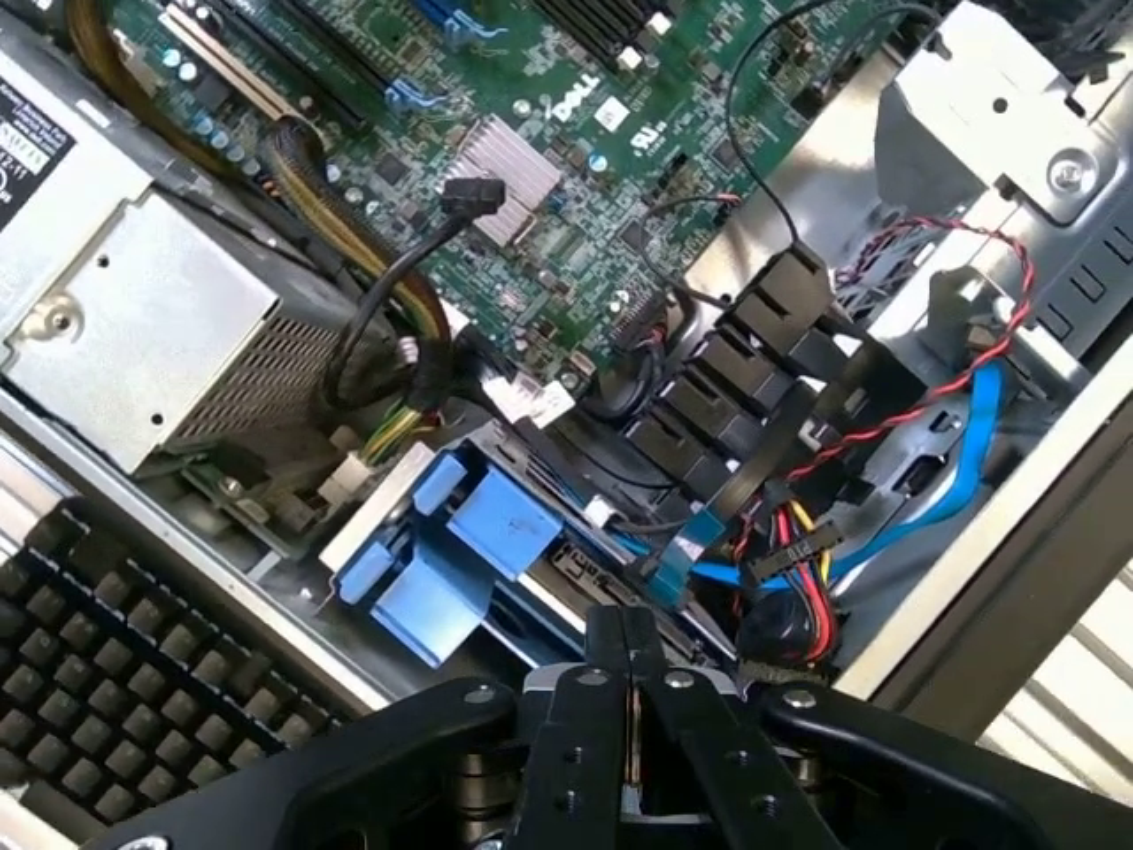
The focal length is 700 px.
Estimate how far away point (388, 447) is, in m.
0.262
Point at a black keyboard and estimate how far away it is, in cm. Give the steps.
Position in the image: (131, 700)
Edge pixels: (43, 816), (197, 607)
Size in the image = √((197 - 43)² + (816 - 607)²) = 260 px
Actual size ≈ 11.8 cm
Depth = focal length · actual size / size in the image = 700 · 11.8 / 260 = 31.8 cm
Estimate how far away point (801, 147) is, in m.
0.345
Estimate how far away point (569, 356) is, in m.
0.335
